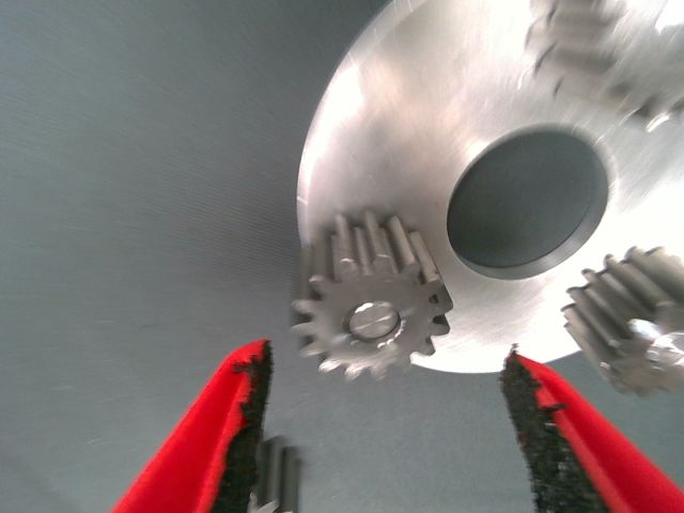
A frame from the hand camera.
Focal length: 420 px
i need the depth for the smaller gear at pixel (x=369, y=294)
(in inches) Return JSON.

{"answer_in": 4.1}

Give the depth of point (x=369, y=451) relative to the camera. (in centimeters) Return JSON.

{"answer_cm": 20.3}

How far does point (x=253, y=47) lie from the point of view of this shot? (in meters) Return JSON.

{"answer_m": 0.105}

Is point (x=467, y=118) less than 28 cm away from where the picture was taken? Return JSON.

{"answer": true}

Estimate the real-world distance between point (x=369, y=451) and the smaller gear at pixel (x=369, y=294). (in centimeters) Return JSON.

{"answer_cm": 13.0}

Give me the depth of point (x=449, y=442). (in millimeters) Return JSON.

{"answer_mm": 206}

